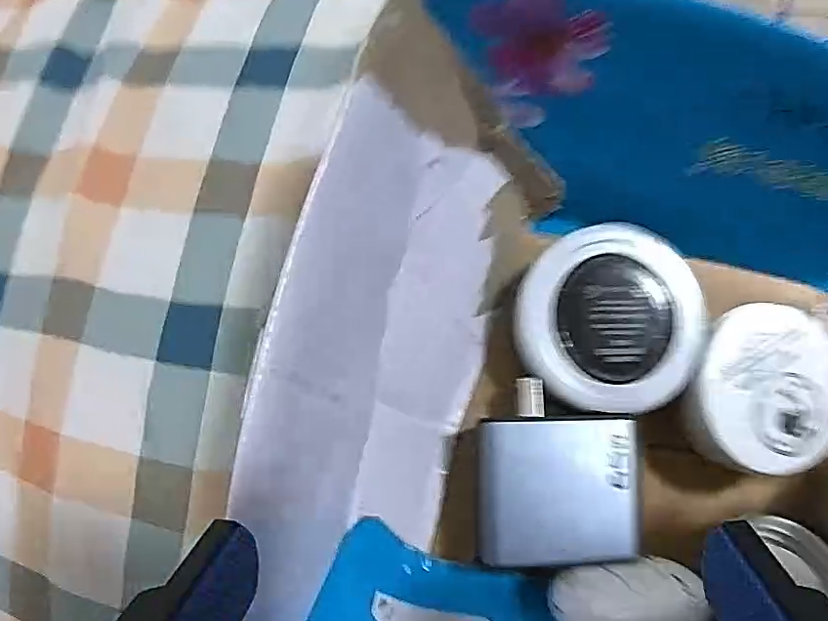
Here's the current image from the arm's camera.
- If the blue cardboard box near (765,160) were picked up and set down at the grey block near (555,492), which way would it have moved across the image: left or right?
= left
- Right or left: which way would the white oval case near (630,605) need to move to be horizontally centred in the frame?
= left
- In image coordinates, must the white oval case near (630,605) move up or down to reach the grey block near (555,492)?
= up
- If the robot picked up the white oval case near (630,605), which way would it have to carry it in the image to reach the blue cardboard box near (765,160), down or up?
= up
